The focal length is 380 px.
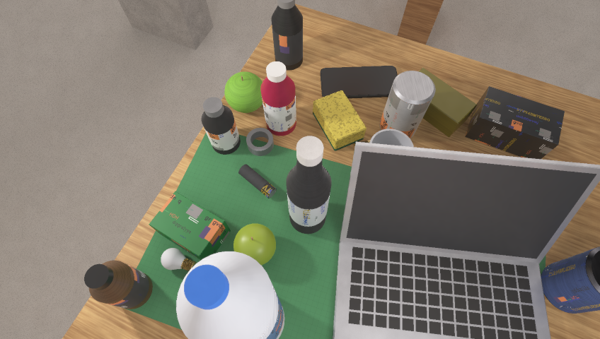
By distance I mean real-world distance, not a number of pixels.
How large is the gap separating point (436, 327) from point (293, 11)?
54.9cm

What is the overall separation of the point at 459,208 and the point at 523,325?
19.4 centimetres

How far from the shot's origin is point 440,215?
53.0cm

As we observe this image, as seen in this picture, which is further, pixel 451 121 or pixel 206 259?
pixel 451 121

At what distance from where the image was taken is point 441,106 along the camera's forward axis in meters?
0.657

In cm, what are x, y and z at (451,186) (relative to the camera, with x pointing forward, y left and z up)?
(49.6, -19.9, -2.3)

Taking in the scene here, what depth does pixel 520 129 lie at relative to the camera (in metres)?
0.616

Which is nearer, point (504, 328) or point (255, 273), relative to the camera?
point (255, 273)

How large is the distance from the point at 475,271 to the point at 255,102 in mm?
450

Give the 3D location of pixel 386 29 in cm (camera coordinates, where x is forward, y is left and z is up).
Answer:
(193.9, -44.7, 72.4)

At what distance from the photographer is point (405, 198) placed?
518 mm

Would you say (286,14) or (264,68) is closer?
(286,14)

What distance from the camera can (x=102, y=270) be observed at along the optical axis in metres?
0.469

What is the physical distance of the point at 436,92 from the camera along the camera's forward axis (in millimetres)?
670

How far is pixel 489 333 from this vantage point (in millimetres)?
528

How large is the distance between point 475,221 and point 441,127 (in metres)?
0.212

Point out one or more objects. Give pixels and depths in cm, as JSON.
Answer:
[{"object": "bottle", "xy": [229, 300], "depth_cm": 29.1}, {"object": "battery", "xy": [257, 181], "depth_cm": 62.6}, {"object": "bulb", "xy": [175, 260], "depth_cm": 56.1}]

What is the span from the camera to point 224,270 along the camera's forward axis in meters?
0.306
